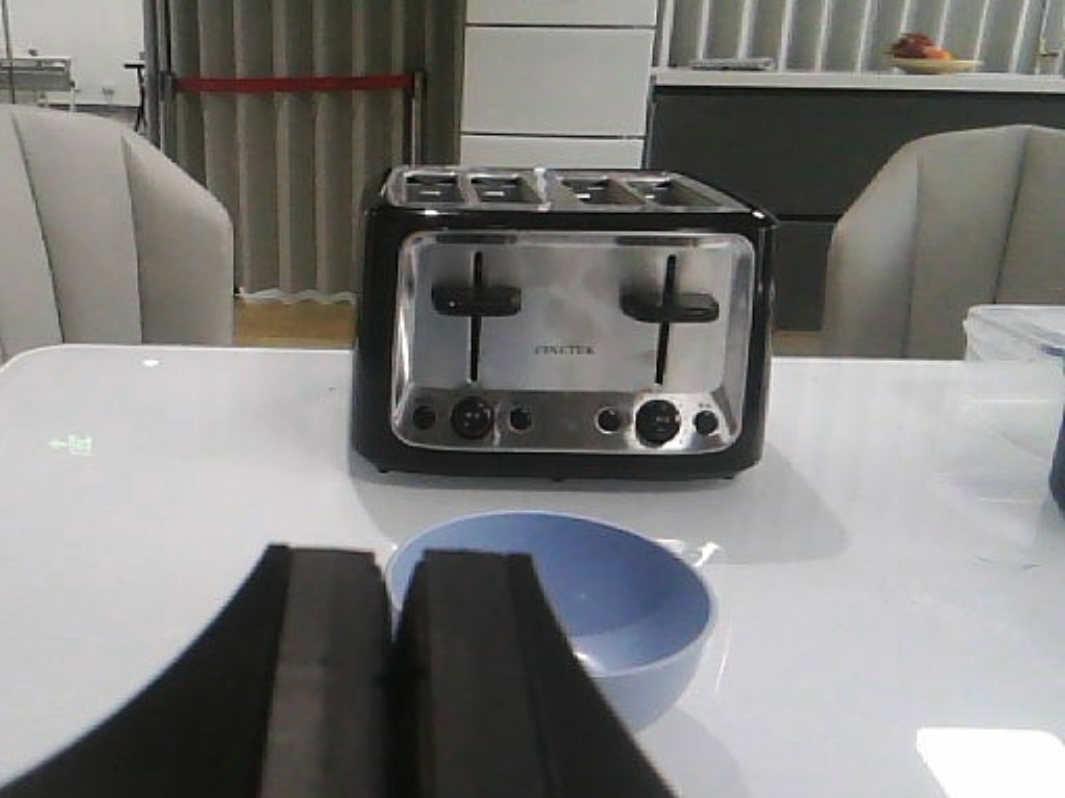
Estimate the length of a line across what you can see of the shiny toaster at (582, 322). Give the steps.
Actual size ≈ 25.0 cm
Opposite edges: (357, 318), (770, 327)
Size in the image = √((770 − 357)² + (327 − 318)²) = 413 px
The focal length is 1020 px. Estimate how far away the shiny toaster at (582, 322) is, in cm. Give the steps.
Distance from the camera = focal length × actual size / size in the image = 1020 × 25.0 / 413 = 61.7 cm
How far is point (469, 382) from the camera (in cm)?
63.2
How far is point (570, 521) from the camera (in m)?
0.480
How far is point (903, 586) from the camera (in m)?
0.542
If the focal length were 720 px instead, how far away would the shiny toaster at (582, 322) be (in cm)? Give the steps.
Distance from the camera = focal length × actual size / size in the image = 720 × 25.0 / 413 = 43.6 cm
